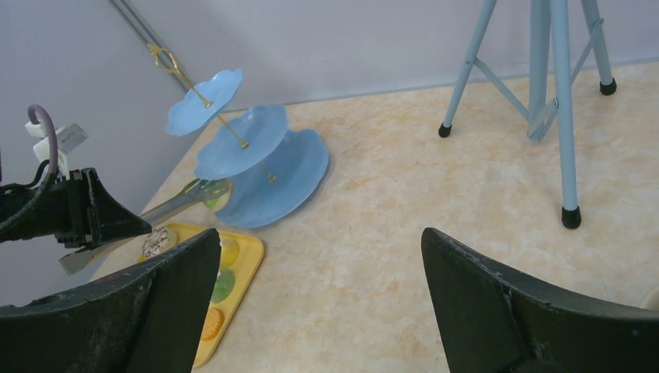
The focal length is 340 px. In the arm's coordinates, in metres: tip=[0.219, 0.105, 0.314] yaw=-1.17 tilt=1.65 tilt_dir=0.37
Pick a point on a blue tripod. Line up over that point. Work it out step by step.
Blue tripod: at (559, 108)
Where the gripper would land: below the picture
Offset right in the picture ≈ 0.200 m
Offset up in the picture ≈ 0.212 m
Picture right, in the arm's axes = (cos(yaw), sin(yaw)) = (cos(-1.17), sin(-1.17)) = (0.390, -0.921)
Picture up, in the arm's axes = (-sin(yaw), cos(yaw)) = (0.921, 0.390)
Move = offset right · picture right + offset up · picture up = 0.200 · (0.390, -0.921) + 0.212 · (0.921, 0.390) = (0.273, -0.102) m
Target = tip + move = (0.219, 0.105) + (0.273, -0.102) = (0.492, 0.003) m
Distance to move = √(0.273² + (-0.102)²) = 0.291 m
Lined up to begin with (within 0.02 m)? 0.291 ≥ 0.02, so no
